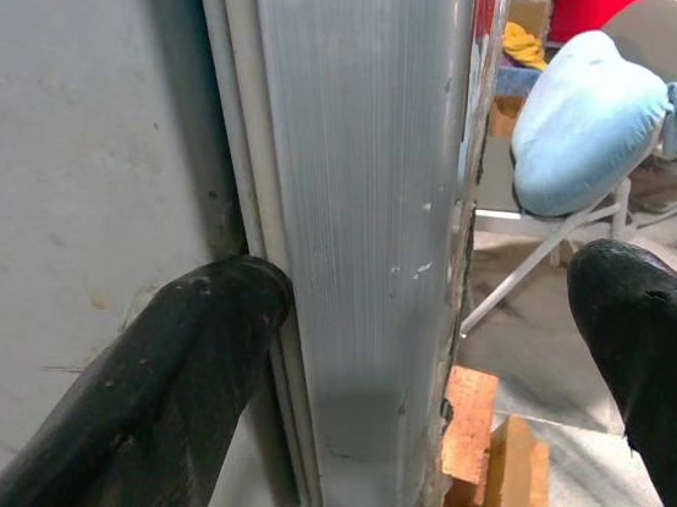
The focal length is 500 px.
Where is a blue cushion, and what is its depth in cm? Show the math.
Position in the image: (593, 111)
Edge pixels: (521, 204), (634, 63)
Size in pixels = √((634 - 521)² + (204 - 63)²) = 181 px
Actual size ≈ 29.5 cm
Distance from the camera = focal length × actual size / size in pixels = 500 × 29.5 / 181 = 81.5 cm
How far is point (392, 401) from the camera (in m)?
0.109
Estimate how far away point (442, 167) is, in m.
0.079
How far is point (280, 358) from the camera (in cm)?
10.6
